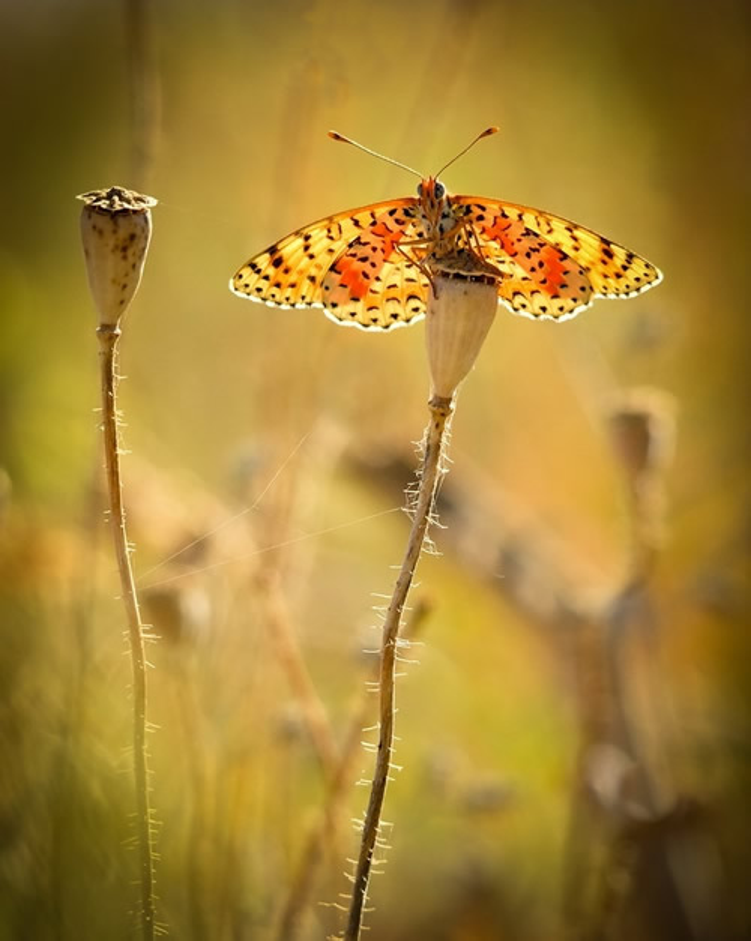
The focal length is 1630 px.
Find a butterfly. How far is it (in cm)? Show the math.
Location: (431, 248)
Edge pixels: (239, 269), (654, 266)
Apparent size = √((654 - 239)² + (269 - 266)²) = 415 px
Actual size ≈ 4.3 cm
Distance from the camera = focal length · actual size / apparent size = 1630 · 4.3 / 415 = 16.9 cm
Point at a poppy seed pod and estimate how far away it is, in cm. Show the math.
Location: (458, 318)
Edge pixels: (443, 398), (470, 252)
Apparent size = √((470 - 443)² + (398 - 252)²) = 148 px
Actual size ≈ 1.4 cm
Distance from the camera = focal length · actual size / apparent size = 1630 · 1.4 / 148 = 15.4 cm
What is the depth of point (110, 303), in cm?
14.8
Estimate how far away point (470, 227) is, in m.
0.165
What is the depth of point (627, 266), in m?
0.167
